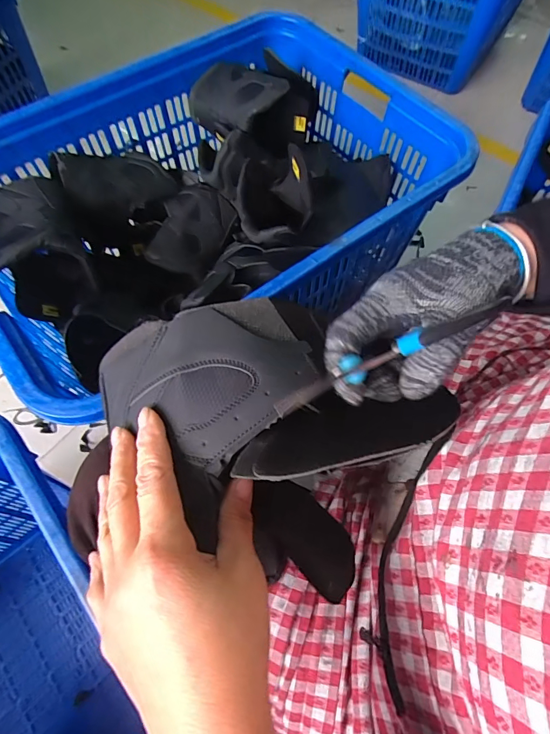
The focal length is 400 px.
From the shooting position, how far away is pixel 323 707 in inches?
12.36

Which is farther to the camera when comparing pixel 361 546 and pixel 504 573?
pixel 361 546

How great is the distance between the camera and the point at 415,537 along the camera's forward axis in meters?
0.26

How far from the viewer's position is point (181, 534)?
0.21m

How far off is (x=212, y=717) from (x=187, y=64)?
3.366ft

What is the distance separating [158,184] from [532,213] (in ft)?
2.38

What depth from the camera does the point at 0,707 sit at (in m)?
0.70

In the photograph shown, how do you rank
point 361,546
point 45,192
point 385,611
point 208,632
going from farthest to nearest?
point 45,192 → point 361,546 → point 385,611 → point 208,632

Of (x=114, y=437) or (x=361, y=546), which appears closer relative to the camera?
(x=114, y=437)

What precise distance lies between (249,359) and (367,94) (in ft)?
2.68

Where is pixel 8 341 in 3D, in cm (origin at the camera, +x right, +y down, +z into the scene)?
(-34.1, -3.3, 52.1)

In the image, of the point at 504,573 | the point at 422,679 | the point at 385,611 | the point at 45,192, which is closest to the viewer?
the point at 504,573

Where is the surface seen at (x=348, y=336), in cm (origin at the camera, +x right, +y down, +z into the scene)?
(4.8, -2.0, 25.9)

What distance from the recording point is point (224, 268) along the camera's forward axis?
0.69m

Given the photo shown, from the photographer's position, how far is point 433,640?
238mm

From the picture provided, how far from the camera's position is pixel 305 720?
12.67 inches

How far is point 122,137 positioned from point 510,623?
3.197 feet

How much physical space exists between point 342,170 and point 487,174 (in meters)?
0.71

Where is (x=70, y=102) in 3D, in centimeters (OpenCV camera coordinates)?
(-38.0, -49.3, 74.4)

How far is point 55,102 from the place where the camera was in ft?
2.42

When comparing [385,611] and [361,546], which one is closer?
[385,611]

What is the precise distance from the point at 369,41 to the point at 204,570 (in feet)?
5.64

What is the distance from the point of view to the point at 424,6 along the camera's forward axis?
118.5 centimetres
